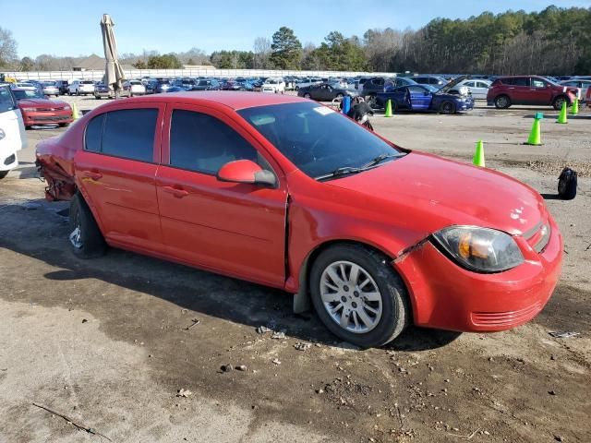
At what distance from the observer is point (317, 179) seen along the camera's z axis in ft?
11.5

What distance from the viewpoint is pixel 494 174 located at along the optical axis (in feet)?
13.2

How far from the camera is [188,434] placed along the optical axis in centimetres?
267

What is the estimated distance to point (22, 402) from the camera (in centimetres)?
296

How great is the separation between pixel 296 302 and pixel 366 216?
3.02ft

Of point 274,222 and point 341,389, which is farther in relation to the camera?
point 274,222

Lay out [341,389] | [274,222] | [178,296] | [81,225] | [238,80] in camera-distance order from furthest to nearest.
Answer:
1. [238,80]
2. [81,225]
3. [178,296]
4. [274,222]
5. [341,389]

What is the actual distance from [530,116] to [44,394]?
917 inches

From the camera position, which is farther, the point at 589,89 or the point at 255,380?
the point at 589,89

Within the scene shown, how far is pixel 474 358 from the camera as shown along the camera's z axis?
3.28 meters

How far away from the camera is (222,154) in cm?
390

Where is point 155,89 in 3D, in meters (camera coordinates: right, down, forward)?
(-13.69, -12.96, 49.09)

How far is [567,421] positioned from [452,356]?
780 mm

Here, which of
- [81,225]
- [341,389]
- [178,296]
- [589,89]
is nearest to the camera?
[341,389]

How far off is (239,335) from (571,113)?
2435 centimetres

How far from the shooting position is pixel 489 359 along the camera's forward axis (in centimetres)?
327

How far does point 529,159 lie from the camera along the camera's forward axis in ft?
35.3

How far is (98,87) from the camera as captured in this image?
47.8m

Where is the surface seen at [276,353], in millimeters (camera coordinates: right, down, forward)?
(-129, 895, 3412)

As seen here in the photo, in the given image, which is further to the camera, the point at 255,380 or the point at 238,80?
the point at 238,80

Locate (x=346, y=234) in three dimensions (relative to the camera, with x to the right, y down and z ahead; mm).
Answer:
(330, 86, 3229)

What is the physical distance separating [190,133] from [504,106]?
27.0m

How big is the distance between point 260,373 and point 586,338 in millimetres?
2274
